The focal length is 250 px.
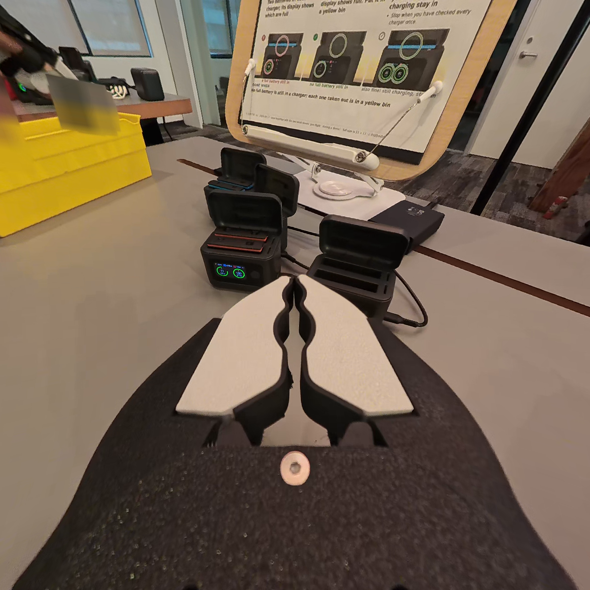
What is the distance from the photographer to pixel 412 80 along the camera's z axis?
258 millimetres

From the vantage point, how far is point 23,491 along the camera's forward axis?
148 millimetres

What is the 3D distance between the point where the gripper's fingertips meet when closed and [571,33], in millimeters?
1460

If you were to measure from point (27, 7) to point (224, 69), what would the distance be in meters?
2.189

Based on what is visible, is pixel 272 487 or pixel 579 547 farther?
pixel 579 547

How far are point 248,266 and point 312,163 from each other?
340mm

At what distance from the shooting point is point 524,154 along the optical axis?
2.775 meters

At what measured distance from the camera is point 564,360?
0.220 m

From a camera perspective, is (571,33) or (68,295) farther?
(571,33)

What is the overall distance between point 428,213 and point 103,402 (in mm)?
432

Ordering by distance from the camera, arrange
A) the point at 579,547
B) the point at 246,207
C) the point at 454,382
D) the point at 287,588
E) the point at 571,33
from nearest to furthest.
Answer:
the point at 287,588
the point at 579,547
the point at 454,382
the point at 246,207
the point at 571,33

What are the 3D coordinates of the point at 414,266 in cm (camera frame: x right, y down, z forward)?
(15.1, -3.6, 31.3)

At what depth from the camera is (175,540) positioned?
0.133 feet

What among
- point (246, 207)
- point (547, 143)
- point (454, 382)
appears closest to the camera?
point (454, 382)

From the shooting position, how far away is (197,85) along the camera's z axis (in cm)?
356.1

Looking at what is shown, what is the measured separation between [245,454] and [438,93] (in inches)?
13.52

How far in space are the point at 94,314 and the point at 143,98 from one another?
2.295 feet

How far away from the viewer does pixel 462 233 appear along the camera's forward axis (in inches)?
14.78

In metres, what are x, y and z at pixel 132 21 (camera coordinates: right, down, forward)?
(-1.957, -3.307, 2.988)

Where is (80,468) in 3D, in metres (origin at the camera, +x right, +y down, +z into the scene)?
(-0.136, 0.110, 0.157)

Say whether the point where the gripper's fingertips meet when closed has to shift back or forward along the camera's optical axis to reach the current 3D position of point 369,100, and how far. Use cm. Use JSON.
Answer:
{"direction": "forward", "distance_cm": 13.8}

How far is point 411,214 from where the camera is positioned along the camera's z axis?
0.358 m

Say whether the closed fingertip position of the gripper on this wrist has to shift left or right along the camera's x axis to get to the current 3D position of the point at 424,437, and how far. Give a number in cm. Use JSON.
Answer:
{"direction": "right", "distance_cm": 3.0}

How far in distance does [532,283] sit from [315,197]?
13.03 inches

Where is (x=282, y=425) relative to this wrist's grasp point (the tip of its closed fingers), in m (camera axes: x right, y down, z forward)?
(-0.009, 0.102, 0.034)

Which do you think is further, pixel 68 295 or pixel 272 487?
pixel 68 295

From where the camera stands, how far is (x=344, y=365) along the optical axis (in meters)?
0.076
